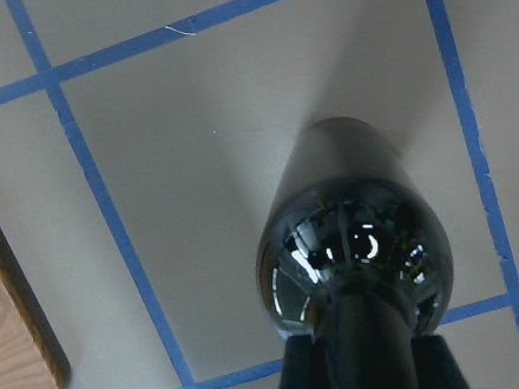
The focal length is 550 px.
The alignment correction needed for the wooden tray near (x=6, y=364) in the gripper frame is 0.244 meters left and 0.107 meters down.
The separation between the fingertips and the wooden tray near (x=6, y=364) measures 0.350 meters.
